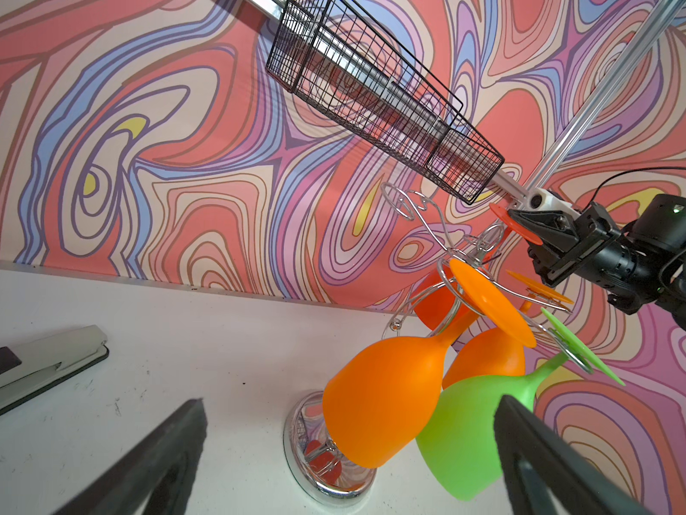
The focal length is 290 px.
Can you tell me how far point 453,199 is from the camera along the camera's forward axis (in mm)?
764

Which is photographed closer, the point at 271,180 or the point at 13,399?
the point at 13,399

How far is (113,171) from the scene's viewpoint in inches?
16.77

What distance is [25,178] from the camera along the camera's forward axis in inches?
15.31

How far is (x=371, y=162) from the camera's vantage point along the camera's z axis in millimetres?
605

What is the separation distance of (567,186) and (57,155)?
106.4cm

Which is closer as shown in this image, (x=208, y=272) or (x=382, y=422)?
(x=382, y=422)

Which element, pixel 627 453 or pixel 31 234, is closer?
pixel 31 234

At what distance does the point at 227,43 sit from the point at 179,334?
41.1 cm

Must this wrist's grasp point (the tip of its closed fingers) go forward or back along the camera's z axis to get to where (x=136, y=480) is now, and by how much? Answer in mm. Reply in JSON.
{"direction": "back", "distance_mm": 35}

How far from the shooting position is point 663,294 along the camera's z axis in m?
0.342

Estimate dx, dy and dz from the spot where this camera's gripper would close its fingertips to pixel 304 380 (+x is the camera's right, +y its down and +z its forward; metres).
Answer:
(-0.067, 0.149, 0.407)

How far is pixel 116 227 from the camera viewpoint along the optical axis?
1.525 ft

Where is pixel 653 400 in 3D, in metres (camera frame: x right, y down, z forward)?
(0.626, 0.268, 0.580)

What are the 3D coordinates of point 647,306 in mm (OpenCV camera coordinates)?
(646, 96, 608)

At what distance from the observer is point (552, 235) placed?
359 millimetres

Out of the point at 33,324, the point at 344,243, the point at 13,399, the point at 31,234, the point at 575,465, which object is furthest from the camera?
the point at 344,243

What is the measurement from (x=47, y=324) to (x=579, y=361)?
587 millimetres

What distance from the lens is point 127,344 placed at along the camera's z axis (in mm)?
401

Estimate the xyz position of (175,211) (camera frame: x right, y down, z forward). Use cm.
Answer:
(-28.7, -7.4, 49.2)

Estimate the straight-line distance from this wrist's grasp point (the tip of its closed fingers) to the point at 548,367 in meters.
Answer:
0.246

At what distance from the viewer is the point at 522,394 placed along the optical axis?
0.238 meters

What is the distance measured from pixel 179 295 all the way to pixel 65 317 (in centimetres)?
15.1

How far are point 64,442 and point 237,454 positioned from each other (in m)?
0.174

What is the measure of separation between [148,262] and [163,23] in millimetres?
345

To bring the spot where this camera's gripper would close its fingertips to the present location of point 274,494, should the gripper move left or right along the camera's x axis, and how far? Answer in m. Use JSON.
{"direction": "left", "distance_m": 0.081}

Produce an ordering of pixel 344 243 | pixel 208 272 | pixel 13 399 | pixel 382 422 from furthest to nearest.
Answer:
pixel 344 243
pixel 208 272
pixel 13 399
pixel 382 422
